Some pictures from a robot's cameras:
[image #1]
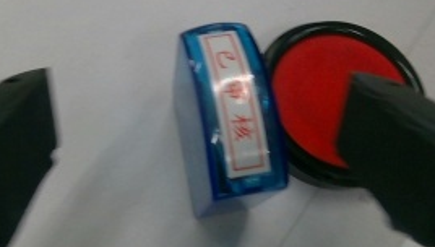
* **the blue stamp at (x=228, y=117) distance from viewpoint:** 96 mm
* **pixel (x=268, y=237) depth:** 134 mm
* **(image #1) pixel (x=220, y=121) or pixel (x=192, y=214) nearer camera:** pixel (x=220, y=121)
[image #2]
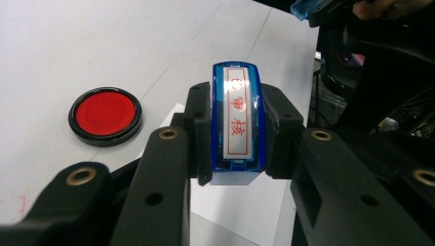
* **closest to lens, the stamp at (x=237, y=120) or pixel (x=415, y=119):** the stamp at (x=237, y=120)
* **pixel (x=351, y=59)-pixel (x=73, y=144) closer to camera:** pixel (x=73, y=144)
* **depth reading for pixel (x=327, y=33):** 909 mm
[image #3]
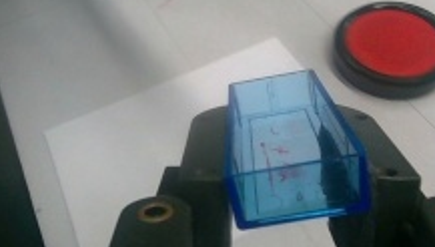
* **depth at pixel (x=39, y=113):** 253 mm
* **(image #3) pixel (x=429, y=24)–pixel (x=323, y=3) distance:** 70 mm
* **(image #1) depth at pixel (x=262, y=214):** 136 mm
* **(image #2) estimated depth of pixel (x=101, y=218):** 58 mm
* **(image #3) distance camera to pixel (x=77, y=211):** 216 mm
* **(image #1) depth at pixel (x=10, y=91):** 79 mm
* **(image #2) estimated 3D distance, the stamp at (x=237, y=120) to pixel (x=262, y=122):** 11 mm
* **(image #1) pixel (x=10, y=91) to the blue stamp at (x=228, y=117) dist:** 55 mm
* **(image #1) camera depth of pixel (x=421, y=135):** 74 mm
